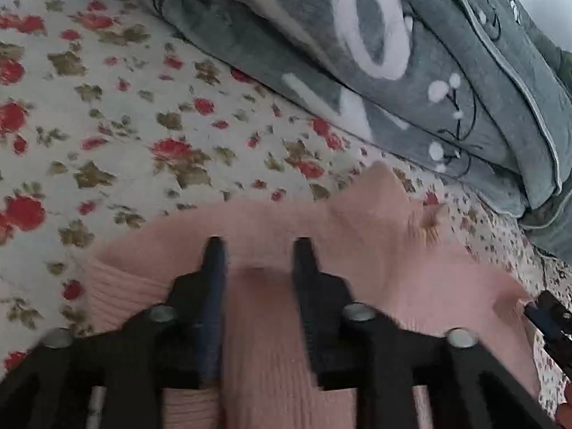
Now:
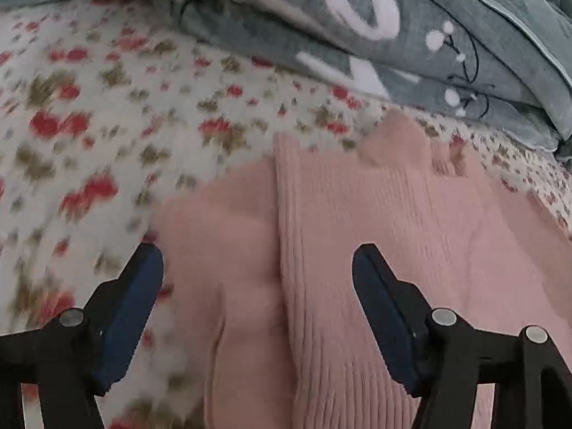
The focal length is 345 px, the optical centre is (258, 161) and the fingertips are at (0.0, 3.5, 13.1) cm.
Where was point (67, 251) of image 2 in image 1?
out of view
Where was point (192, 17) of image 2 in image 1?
[174, 4]
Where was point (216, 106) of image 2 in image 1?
[178, 121]
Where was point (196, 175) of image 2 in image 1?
[140, 210]
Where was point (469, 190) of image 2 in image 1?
[433, 252]
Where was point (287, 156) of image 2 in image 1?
[249, 199]
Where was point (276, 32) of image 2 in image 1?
[265, 42]
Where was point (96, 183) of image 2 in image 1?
[21, 204]
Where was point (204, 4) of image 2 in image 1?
out of view
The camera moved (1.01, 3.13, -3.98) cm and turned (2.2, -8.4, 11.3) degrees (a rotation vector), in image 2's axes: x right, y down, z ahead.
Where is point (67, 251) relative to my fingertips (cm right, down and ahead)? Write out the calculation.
Match in image 1: out of view, so can't triangulate
Depth by eye ≈ 15.2 cm
Right of the camera ≈ -9.7 cm
Down from the camera ≈ 4.6 cm
Offset = (right, down, depth) − fingertips = (-9.7, 4.6, 15.2) − (0.0, 3.5, 13.1) = (-9.7, 1.1, 2.1) cm
Between the fingers? no
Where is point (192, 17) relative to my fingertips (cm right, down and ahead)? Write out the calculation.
Match in image 1: (174, 4)
Lens distortion: large, but it has little effect on this depth
With the camera's turn undone = (174, 4) rotated by (-2.2, 8.4, -11.3) degrees = (200, 38)
Parallax in y = 38 − 17 = 21 px
Pixels from centre = 38 − 161 = -123 px
Depth = (focal length × move down − pixels from centre × move ahead) / parallax = (345 × 3.13 − (-123) × (-3.98)) / 21 = (1079.85 − 489.54) / 21 = 590.31 / 21 = 28.1 cm
Right of the camera ≈ -5.7 cm
Down from the camera ≈ -12.7 cm
Offset = (right, down, depth) − fingertips = (-5.7, -12.7, 28.1) − (0.0, 3.5, 13.1) = (-5.7, -16.2, 15.0) cm
Between the fingers? no
